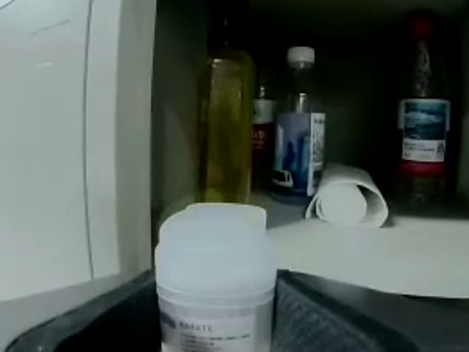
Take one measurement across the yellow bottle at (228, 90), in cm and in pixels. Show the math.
True size ≈ 4.0 cm
Endpoints: (199, 89), (252, 91)
Apparent size = √((252 − 199)² + (91 − 89)²) = 53 px
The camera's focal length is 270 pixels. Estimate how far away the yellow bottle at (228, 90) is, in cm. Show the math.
Depth = focal length × true size ÷ apparent size = 270 × 4.0 ÷ 53 = 20.4 cm
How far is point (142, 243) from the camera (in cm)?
18.3
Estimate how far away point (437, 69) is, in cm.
26.6
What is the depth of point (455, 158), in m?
0.27
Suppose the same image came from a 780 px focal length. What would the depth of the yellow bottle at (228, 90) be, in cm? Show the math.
Depth = focal length × true size ÷ apparent size = 780 × 4.0 ÷ 53 = 58.9 cm
